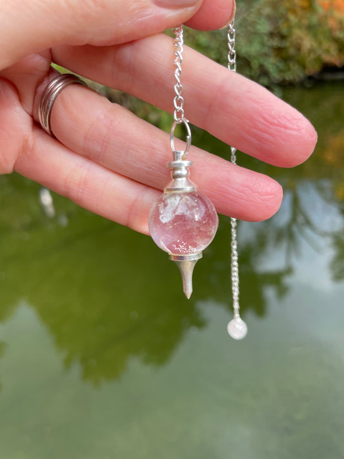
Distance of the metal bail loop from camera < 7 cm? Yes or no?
No

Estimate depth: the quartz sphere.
Approx. 17.7 cm

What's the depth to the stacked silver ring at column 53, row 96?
Approx. 20.4 cm

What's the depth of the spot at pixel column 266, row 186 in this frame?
Approx. 18.5 cm

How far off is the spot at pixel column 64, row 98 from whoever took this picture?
Approx. 20.3 cm

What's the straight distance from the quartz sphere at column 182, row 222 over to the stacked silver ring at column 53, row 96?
Approx. 6.4 cm

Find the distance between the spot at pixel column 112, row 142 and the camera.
Approx. 20.1 cm

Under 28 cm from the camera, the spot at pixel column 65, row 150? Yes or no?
Yes

